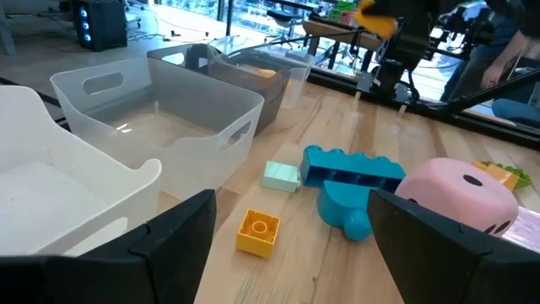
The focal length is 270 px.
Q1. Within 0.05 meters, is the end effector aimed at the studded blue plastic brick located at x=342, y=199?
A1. No

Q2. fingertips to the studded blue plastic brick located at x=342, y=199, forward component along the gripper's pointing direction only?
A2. I'd say 151 millimeters.

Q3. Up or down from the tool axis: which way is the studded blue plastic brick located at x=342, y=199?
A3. Move down.

